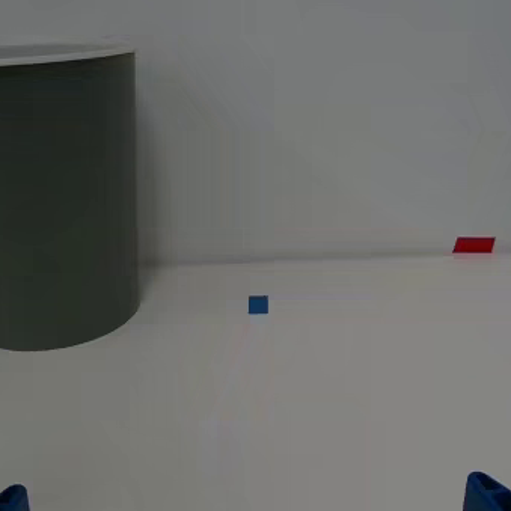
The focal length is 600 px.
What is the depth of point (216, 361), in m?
0.490
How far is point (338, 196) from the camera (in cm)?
63.9
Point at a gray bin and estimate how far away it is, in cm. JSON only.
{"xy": [30, 204], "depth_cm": 43.8}
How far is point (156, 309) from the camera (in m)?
0.574
